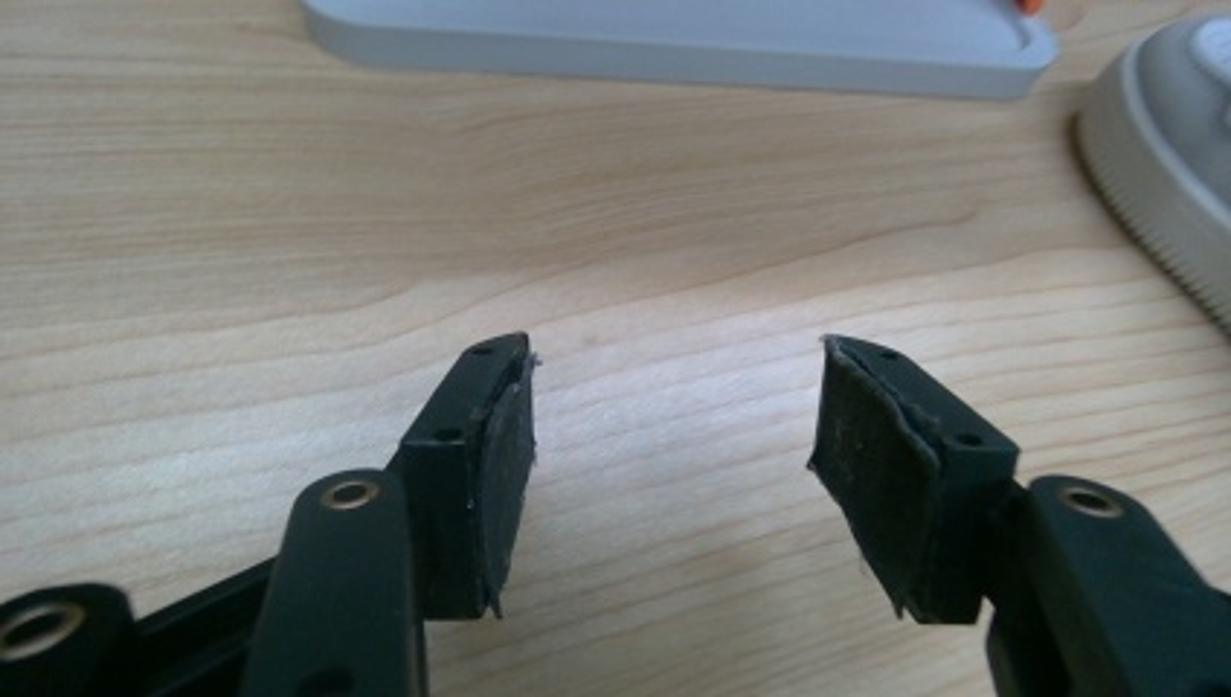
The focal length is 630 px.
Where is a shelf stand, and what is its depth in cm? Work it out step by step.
Pixel: (683, 42)
Edge pixels: (329, 50), (1055, 50)
Size in the image = 1055 - 329 = 726 px
Actual size ~ 23.1 cm
Distance from the camera = focal length * actual size / size in the image = 630 * 23.1 / 726 = 20.0 cm
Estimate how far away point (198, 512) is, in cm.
11.0
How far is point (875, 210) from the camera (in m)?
0.175
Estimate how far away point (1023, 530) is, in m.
0.066
